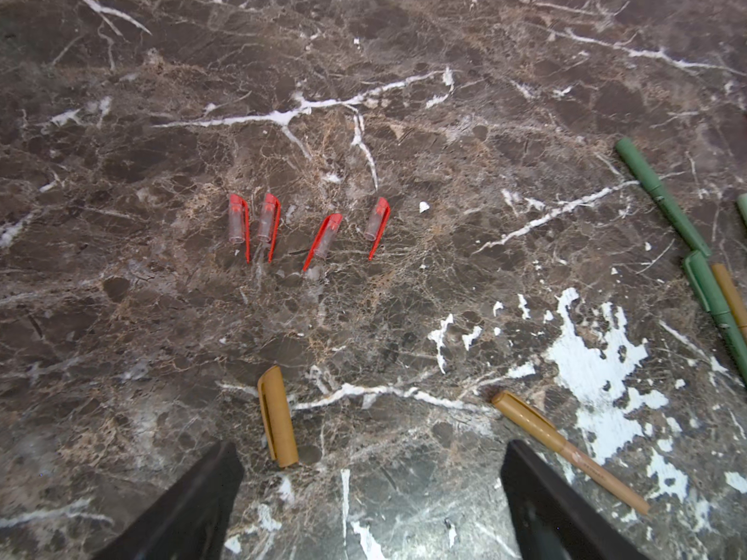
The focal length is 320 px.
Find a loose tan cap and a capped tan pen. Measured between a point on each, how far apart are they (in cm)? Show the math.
Loose tan cap: at (276, 418), depth ≈ 20.7 cm
Capped tan pen: at (564, 447), depth ≈ 23.4 cm
Offset in the image plane ≈ 20.7 cm
Depth offset = 23.4 - 20.7 = 2.7 cm
Straight-line distance = sqrt(offset in the image plane^2 + depth offset^2) = sqrt(20.7^2 + 2.7^2) = 20.9 cm
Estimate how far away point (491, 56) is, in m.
0.341
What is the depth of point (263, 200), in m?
0.255
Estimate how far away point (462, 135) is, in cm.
30.7
